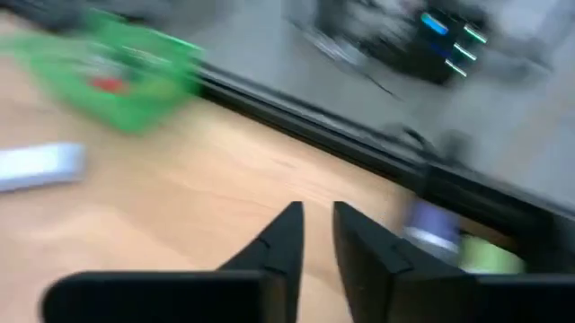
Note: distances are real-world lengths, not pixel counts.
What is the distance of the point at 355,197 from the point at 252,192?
3.63 inches

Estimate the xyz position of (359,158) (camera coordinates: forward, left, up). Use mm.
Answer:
(288, -69, 5)

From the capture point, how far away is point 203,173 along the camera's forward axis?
10.47 inches

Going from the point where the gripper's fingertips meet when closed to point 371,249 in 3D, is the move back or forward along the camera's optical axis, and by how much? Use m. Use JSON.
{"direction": "back", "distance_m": 0.041}

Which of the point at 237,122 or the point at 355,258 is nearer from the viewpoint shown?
the point at 355,258

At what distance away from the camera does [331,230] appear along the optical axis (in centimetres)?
24.0

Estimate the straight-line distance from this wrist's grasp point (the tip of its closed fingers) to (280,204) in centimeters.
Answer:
14.5

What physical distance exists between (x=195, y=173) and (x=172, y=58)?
0.420 ft

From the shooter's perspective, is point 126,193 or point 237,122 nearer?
point 126,193

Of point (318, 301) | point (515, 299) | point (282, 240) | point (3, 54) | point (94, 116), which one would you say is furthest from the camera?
point (3, 54)

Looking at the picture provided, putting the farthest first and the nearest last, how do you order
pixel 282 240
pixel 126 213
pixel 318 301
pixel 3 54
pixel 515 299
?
1. pixel 3 54
2. pixel 126 213
3. pixel 318 301
4. pixel 282 240
5. pixel 515 299

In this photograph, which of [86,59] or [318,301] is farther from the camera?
[86,59]

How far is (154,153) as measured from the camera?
0.276 meters

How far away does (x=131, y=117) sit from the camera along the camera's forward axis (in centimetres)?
27.1

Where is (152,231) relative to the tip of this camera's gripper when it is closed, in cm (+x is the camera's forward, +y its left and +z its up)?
(11.4, 11.6, -3.4)

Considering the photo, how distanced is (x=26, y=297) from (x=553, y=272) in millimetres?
342

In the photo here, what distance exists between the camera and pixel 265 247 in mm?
69

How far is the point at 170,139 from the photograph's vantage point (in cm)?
29.1

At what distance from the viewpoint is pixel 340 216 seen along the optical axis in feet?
0.299

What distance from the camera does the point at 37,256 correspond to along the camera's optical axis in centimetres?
20.2

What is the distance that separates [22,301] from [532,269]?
340 mm

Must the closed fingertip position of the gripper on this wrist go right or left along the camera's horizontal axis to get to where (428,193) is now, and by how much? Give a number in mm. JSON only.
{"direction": "right", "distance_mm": 106}

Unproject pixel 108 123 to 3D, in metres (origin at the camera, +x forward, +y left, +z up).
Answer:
(0.284, 0.178, 0.039)

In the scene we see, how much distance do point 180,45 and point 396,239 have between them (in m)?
0.301

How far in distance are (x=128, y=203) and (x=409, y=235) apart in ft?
0.723

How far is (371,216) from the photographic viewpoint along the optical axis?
25.3cm

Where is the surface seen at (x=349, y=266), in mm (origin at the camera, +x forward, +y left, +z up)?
(84, -17, -30)
